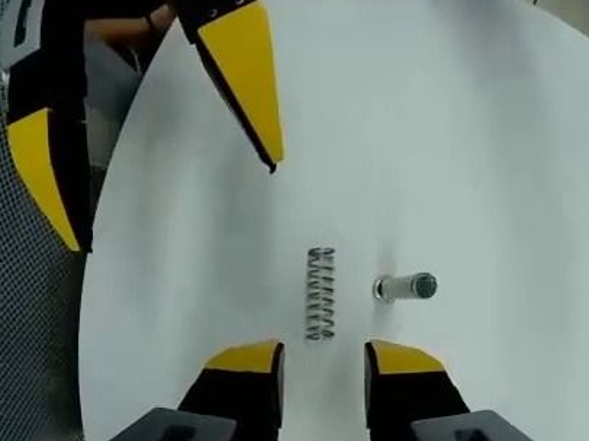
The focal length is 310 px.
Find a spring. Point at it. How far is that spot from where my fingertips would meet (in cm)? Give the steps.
Where the fingertips would meet: pixel (322, 355), depth ~ 12.5 cm
Spring: pixel (319, 282), depth ~ 17.0 cm
Forward = object depth - fingertip depth = 17.0 - 12.5 = 4.5 cm
Right of the fingertips ~ 0.0 cm
Down from the fingertips ~ -2.4 cm
Total distance = sqrt(forward**2 + right**2 + down**2) = sqrt(4.5**2 + 0.0**2 + (-2.4)**2) = 5.1 cm
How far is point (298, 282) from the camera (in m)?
0.171
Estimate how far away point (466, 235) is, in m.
0.186
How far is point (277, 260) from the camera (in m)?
0.173
